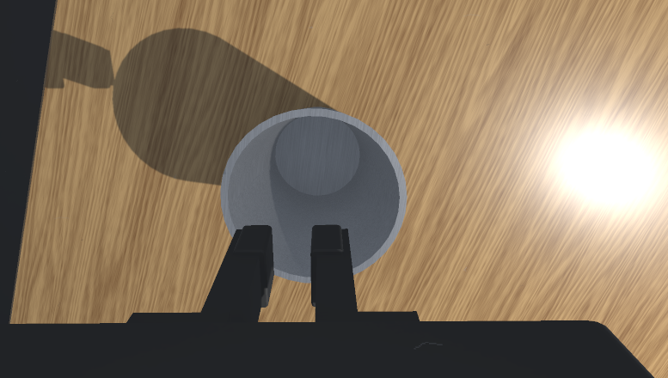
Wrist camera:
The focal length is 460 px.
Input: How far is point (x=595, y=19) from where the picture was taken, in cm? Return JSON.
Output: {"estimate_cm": 24.1}
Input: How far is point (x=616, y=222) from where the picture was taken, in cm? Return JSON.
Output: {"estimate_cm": 27.9}
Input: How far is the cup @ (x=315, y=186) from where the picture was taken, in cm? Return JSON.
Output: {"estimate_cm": 26.5}
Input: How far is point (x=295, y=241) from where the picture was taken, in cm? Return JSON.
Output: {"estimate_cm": 22.2}
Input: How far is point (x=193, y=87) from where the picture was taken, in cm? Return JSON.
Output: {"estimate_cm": 25.0}
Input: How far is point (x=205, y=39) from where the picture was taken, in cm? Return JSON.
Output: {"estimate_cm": 24.2}
